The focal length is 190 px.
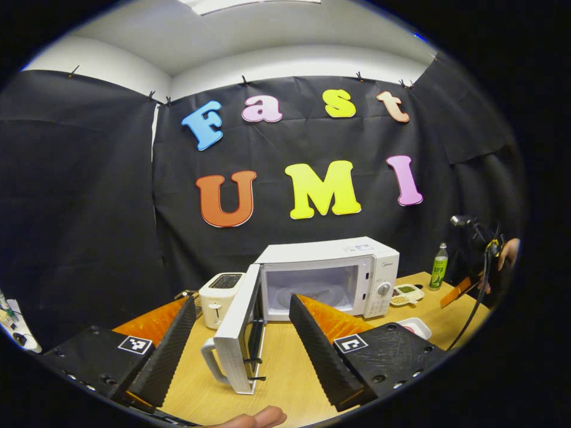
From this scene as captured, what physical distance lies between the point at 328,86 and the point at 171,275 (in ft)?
5.081

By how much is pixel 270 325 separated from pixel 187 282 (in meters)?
0.592

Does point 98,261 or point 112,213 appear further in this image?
point 112,213

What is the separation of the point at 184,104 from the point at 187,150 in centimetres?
39.5

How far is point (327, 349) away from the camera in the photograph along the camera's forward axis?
70mm

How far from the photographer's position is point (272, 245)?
0.718 m

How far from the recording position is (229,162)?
0.890 meters

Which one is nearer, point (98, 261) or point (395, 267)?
point (395, 267)

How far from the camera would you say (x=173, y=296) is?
2.776ft

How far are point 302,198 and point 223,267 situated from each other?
0.528 m

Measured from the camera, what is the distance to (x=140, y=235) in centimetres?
72.1

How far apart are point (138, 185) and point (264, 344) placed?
0.962m

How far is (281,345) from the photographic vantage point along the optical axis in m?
0.398

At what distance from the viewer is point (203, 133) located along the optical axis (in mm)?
886

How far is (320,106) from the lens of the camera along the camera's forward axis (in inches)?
35.20

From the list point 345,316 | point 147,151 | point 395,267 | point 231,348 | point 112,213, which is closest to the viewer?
point 345,316

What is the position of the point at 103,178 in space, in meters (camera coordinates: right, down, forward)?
(-0.788, -0.190, 0.540)

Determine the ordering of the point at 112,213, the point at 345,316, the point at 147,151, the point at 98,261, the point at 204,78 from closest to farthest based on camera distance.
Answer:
the point at 345,316 → the point at 98,261 → the point at 112,213 → the point at 147,151 → the point at 204,78

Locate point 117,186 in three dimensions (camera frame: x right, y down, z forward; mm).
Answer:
(-761, -151, 615)

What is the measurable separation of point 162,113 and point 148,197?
644mm

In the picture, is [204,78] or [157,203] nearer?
[157,203]

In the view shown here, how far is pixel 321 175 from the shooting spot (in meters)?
0.887

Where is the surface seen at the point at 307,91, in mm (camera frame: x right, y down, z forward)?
(174, -799, 894)
